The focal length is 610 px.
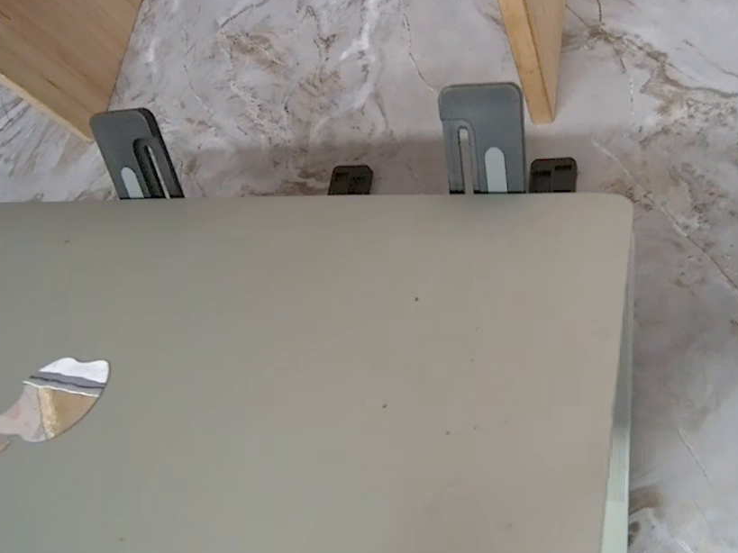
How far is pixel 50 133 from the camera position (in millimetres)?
606

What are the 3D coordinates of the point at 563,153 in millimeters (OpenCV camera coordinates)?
(128, -74, 385)

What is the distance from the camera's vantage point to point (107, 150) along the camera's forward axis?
0.957ft

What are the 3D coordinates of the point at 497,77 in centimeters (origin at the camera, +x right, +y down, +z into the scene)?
(9.3, -12.8, 42.8)

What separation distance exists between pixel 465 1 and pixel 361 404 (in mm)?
390

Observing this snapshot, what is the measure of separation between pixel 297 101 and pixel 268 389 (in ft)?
1.20

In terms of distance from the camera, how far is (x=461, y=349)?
0.512ft

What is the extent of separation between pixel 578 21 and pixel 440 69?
0.10 m

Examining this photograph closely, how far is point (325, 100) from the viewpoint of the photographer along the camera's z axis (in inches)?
19.17

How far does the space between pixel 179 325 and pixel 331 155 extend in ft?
0.93

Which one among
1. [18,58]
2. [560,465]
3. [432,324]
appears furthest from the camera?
[18,58]

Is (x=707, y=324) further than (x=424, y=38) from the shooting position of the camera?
No

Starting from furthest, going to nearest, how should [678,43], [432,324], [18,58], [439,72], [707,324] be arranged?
[18,58] → [439,72] → [678,43] → [707,324] → [432,324]

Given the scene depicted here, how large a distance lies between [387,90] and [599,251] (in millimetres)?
320

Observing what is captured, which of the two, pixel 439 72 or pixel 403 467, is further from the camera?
pixel 439 72

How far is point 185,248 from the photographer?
241 millimetres

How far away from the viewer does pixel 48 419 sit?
18.0cm

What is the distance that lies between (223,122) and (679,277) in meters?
0.37

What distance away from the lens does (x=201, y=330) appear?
0.637ft

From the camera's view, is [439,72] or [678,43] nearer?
[678,43]

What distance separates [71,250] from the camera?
0.843ft

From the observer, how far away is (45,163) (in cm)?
59.4

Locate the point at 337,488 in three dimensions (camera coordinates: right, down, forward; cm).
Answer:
(-0.6, 4.4, 13.4)
